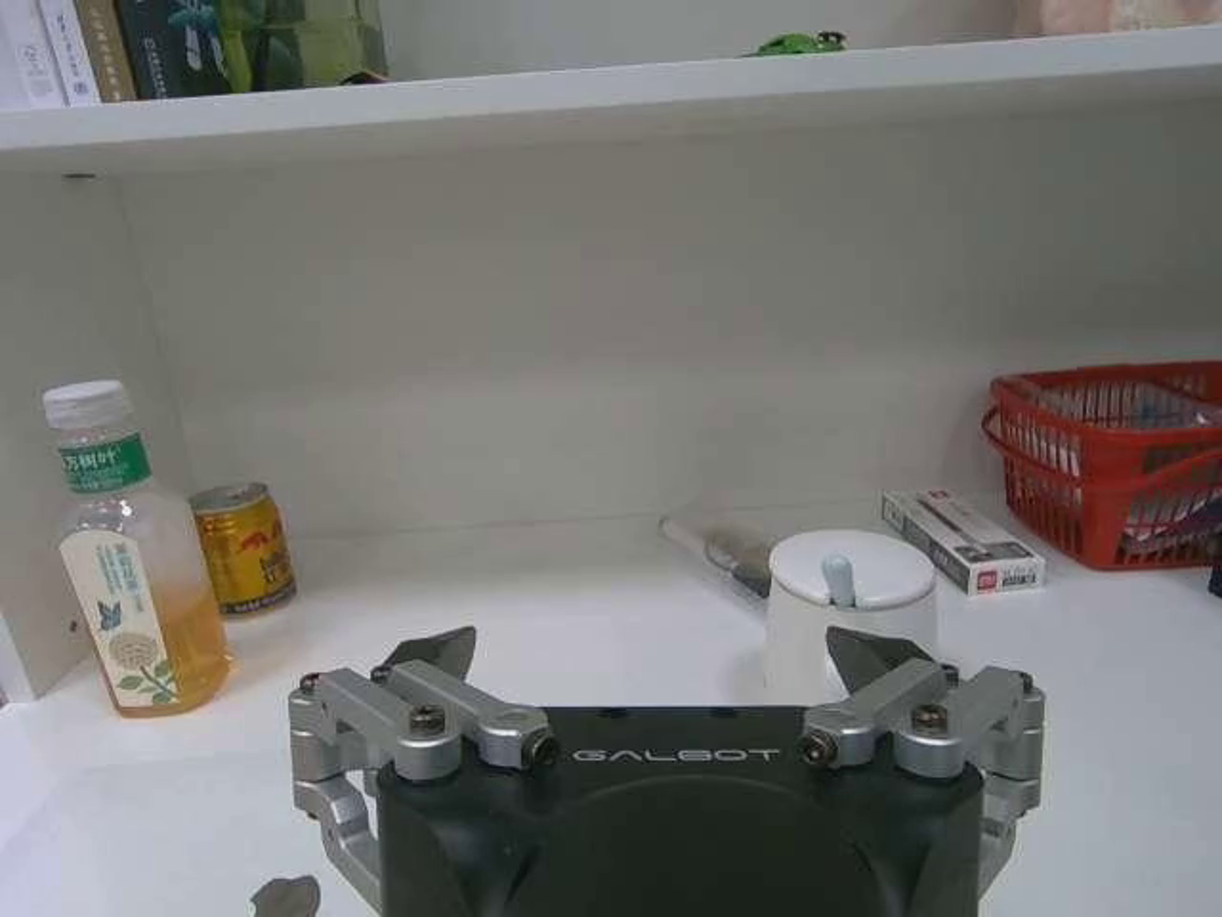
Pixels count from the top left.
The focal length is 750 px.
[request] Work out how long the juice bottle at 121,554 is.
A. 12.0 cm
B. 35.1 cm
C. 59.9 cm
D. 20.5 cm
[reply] D. 20.5 cm
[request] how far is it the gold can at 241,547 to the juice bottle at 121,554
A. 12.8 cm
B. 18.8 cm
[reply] A. 12.8 cm
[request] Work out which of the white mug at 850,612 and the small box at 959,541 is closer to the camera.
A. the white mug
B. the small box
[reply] A. the white mug
